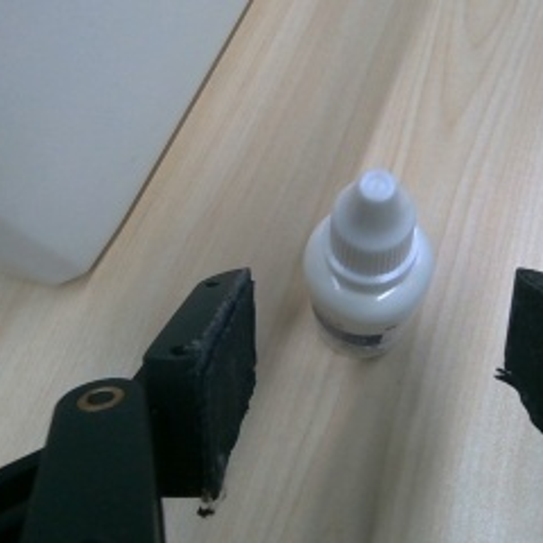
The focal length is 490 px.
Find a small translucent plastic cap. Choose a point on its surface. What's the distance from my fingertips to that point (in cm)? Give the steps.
Where the fingertips would meet: at (381, 304), depth ~ 11.4 cm
Small translucent plastic cap: at (374, 213), depth ~ 8.6 cm
Forward = object depth - fingertip depth = 8.6 - 11.4 = -2.8 cm
Right of the fingertips ~ -0.3 cm
Down from the fingertips ~ -1.8 cm
Total distance = sqrt(forward**2 + right**2 + down**2) = sqrt((-2.8)**2 + (-0.3)**2 + (-1.8)**2) = 3.3 cm
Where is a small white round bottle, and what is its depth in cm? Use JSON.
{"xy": [367, 259], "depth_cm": 9.6}
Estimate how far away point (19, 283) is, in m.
0.165
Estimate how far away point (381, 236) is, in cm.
9.1
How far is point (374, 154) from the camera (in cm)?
18.3
